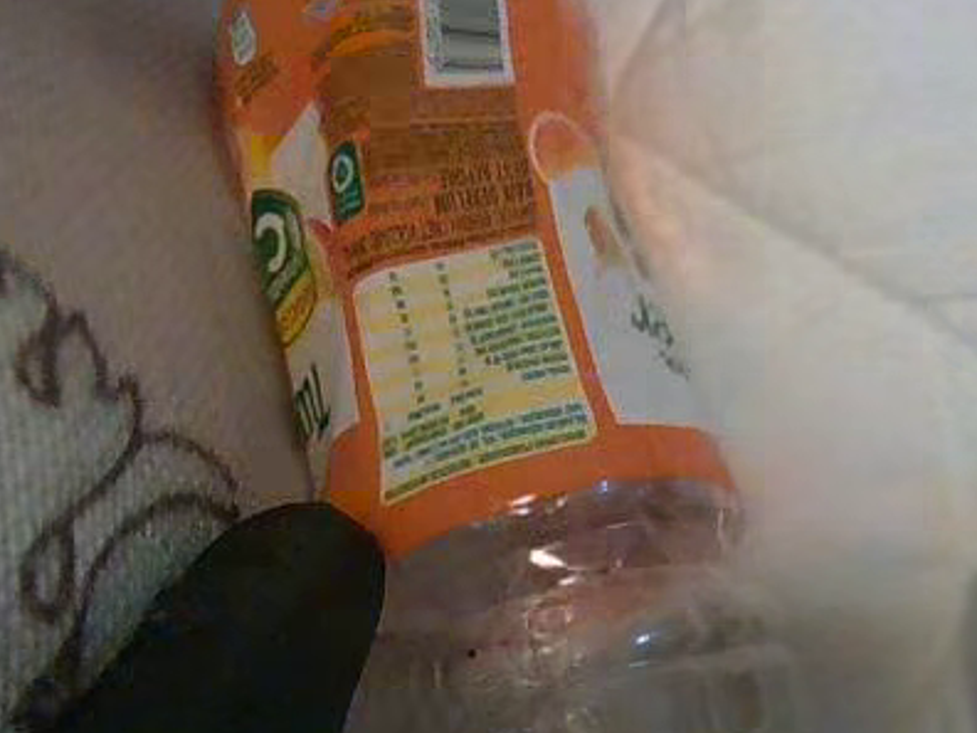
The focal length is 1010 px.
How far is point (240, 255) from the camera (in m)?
0.12
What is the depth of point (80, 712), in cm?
6.6
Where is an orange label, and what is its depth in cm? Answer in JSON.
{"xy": [484, 354], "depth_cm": 10.8}
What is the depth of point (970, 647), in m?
0.12
